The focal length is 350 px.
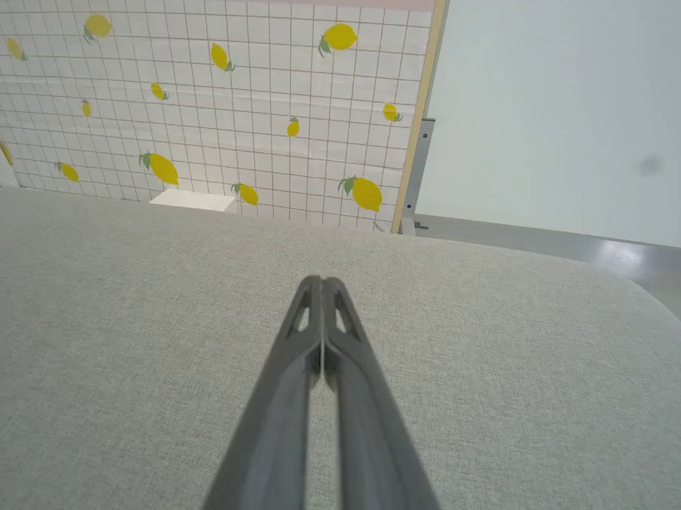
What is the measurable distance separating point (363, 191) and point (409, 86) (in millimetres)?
268

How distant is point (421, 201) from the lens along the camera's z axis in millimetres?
1114

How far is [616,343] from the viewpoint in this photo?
33.4 cm

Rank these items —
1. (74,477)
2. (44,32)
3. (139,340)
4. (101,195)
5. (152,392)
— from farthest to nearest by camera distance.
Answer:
1. (101,195)
2. (44,32)
3. (139,340)
4. (152,392)
5. (74,477)

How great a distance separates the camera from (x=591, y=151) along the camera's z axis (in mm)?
972

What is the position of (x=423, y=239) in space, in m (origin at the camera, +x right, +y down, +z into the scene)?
(0.106, -0.020, 0.461)

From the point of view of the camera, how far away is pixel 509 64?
2.902 ft

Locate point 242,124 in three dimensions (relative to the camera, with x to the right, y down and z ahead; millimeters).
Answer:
(-248, -333, 872)

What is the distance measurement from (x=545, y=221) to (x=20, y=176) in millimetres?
1674

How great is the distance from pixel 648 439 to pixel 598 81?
3.046 feet

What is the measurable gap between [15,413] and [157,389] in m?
0.091

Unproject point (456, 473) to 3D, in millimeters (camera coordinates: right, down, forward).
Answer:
(69, 131, 216)

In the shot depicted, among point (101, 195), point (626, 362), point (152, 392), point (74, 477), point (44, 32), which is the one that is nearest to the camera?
point (74, 477)

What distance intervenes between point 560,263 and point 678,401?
194 mm

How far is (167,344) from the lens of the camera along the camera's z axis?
0.263 m

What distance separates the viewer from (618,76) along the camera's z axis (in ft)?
2.857

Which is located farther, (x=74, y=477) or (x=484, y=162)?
(x=484, y=162)

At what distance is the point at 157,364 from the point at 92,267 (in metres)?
0.155

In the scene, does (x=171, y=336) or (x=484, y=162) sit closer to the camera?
(x=171, y=336)

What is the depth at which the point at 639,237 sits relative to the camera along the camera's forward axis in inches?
42.85

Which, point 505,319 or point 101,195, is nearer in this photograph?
point 505,319

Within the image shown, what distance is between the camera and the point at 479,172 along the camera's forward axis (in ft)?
3.413

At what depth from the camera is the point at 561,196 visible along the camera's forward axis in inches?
41.39
